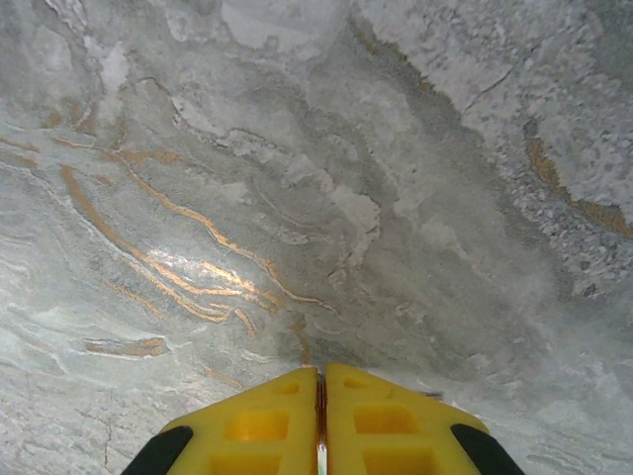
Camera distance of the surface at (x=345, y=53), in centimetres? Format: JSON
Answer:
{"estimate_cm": 7.7}
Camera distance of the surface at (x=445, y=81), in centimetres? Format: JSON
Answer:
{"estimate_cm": 7.7}
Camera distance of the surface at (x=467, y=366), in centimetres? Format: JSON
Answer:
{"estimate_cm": 9.9}
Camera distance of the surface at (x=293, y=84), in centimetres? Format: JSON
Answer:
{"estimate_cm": 8.0}
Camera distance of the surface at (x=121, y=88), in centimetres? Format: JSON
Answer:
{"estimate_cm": 8.3}
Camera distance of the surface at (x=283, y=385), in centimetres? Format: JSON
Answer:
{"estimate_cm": 8.0}
